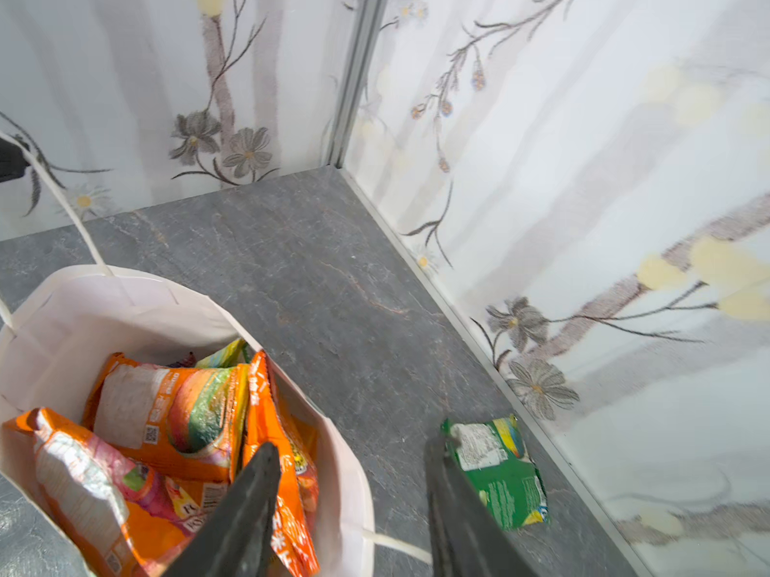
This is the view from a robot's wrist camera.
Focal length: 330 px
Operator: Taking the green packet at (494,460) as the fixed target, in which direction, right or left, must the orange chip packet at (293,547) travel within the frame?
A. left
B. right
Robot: B
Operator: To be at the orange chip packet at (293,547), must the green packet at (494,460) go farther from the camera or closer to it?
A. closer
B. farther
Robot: A
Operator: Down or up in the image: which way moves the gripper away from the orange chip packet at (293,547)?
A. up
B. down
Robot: A
